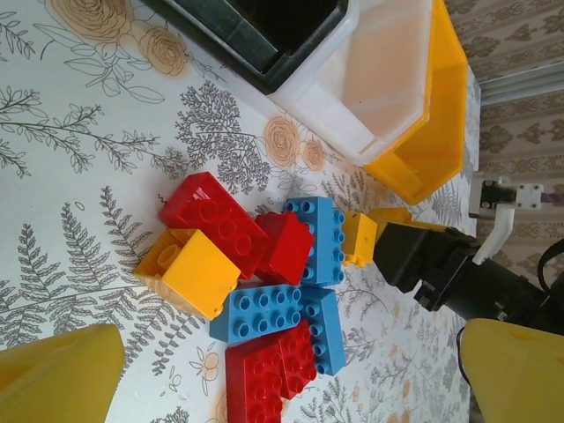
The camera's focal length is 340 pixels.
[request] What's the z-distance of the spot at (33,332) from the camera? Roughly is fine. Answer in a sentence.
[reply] From where the picture was taken, the spot at (33,332) is about 15 cm away.
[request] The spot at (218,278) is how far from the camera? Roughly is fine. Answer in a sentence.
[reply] The estimated depth of the spot at (218,278) from the camera is 18 cm.
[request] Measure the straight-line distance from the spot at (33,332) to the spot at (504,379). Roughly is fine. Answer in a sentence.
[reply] The distance separating the spot at (33,332) and the spot at (504,379) is roughly 17 cm.
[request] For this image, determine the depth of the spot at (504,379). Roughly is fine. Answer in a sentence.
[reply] The camera sees the spot at (504,379) at a depth of 8 cm.
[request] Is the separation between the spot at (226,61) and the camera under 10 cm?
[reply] Nope
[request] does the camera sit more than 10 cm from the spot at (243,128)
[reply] Yep
